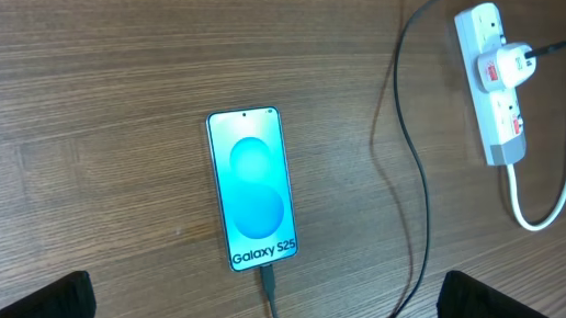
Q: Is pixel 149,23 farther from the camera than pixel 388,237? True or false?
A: False.
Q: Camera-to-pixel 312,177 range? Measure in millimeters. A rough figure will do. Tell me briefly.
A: Looking through the camera, pixel 312,177 is about 366 millimeters away.
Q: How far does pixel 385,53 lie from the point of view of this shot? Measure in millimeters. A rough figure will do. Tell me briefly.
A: Pixel 385,53 lies at roughly 411 millimeters from the camera.
